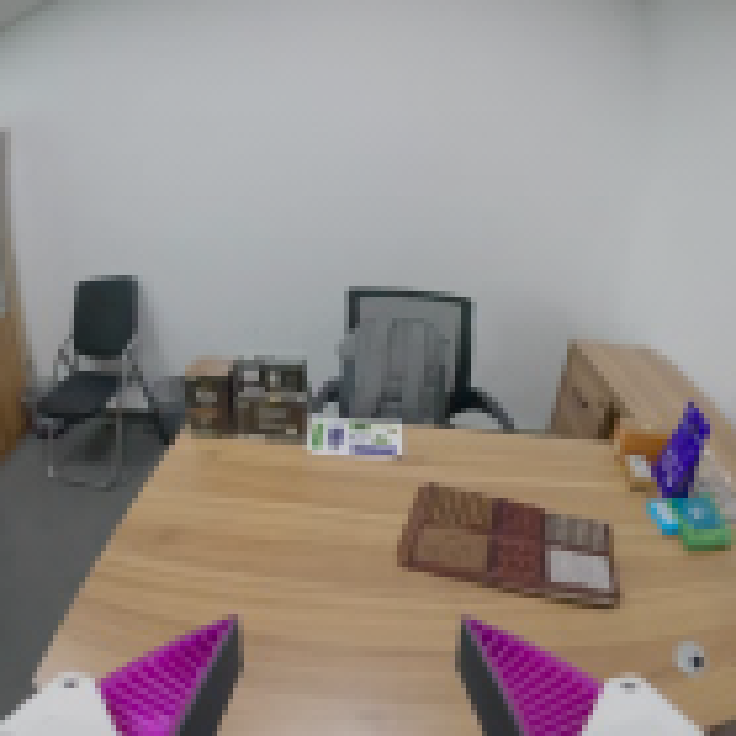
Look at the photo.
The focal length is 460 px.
- the point at (330, 230) camera range: 190.3 centimetres
- the point at (230, 336) / the point at (389, 362) distance: 99.8 centimetres
- pixel of the wooden desk: (293, 574)
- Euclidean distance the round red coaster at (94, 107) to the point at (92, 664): Can't see any round red coaster
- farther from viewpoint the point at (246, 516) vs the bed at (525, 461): No bed visible
